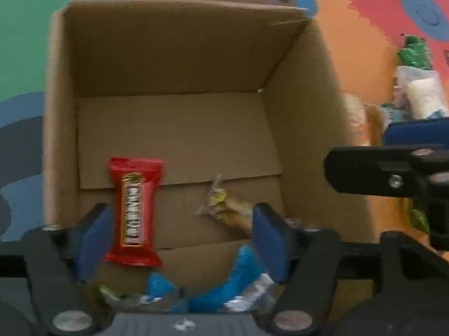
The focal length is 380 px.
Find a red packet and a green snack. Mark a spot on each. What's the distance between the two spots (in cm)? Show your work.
Red packet: at (135, 179), depth: about 23.5 cm
Green snack: at (415, 53), depth: about 33.4 cm
Offset across the image: about 29.5 cm
Depth offset = 33.4 - 23.5 = 9.9 cm
Distance = sqrt(offset across the image^2 + depth offset^2) = sqrt(29.5^2 + 9.9^2) = 31.1 cm
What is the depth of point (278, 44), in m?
0.239
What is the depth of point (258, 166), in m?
0.270
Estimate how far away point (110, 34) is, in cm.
21.5
